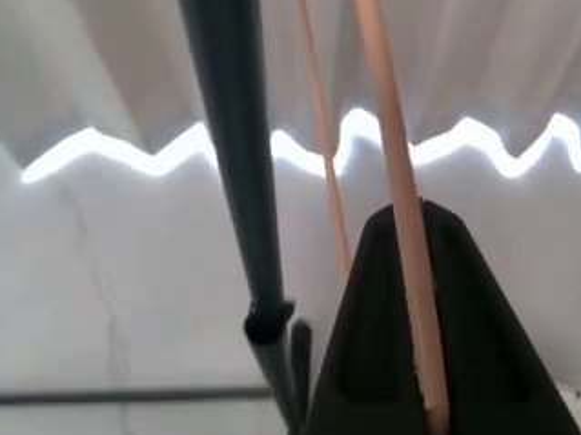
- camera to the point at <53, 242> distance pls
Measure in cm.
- 120.2 centimeters.
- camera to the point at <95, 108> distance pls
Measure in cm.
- 119.8 centimeters.
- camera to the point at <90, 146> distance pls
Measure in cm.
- 127.4 centimeters.
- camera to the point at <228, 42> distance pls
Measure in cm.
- 15.2 centimeters.
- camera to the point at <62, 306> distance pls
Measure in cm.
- 115.4 centimeters.
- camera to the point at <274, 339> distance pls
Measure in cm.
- 37.9 centimeters.
